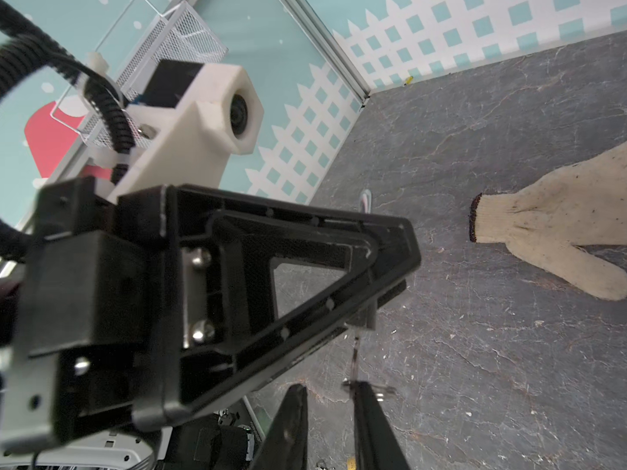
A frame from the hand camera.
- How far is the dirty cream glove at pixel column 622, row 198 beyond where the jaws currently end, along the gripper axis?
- 210 millimetres.
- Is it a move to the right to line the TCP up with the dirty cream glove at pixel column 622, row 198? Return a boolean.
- True
